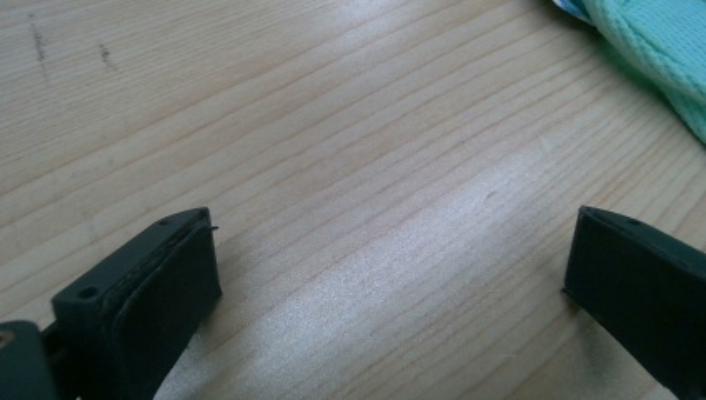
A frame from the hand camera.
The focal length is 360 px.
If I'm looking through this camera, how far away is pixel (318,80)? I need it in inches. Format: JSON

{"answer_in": 5.1}

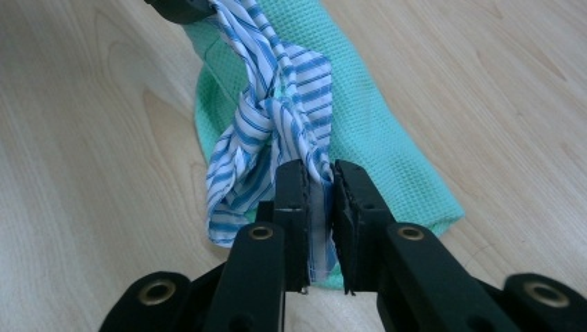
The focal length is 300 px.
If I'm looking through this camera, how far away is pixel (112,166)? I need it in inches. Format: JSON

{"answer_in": 6.4}

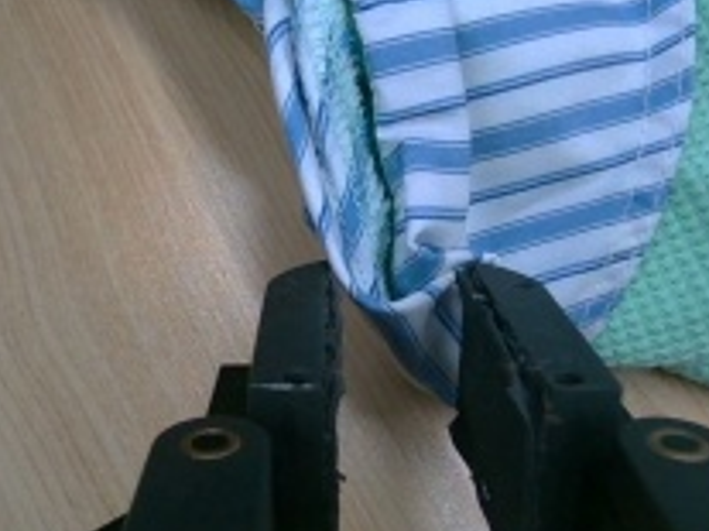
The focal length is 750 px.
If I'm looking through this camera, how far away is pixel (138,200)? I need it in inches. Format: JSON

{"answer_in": 5.3}

